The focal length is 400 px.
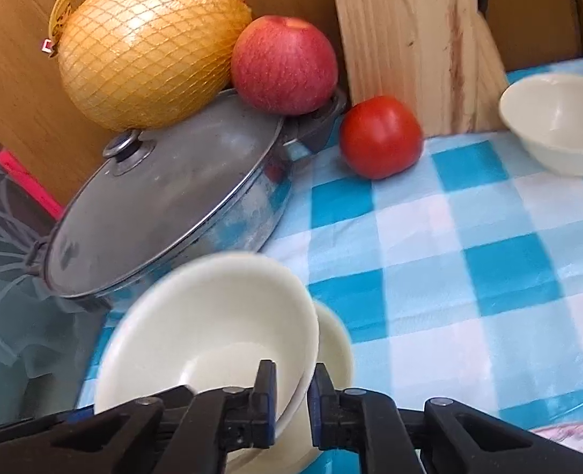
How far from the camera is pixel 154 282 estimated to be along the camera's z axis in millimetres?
254

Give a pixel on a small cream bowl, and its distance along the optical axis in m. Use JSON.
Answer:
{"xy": [570, 121], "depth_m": 0.261}

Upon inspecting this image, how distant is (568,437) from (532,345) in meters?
0.060

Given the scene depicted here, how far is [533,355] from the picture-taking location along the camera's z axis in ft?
0.586

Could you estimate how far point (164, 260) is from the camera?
24.3cm

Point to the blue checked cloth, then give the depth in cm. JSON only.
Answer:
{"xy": [524, 282], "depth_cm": 21.0}

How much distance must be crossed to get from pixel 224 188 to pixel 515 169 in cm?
21.8

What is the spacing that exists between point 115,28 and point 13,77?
28.7 centimetres

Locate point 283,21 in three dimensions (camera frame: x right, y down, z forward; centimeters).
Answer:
(-0.5, -16.3, 27.0)

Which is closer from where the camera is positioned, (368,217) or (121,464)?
(121,464)

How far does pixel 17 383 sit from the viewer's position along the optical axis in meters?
0.568

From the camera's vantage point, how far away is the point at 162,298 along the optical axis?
17.7 centimetres

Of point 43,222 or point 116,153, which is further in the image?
point 43,222

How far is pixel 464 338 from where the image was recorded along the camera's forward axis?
205 millimetres

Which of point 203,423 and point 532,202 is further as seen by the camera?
point 532,202

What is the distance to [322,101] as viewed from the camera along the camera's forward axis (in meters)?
0.286

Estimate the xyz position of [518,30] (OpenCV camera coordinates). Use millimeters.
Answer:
(232, -220, 325)

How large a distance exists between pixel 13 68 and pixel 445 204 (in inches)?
20.39

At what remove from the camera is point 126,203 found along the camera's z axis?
0.285m
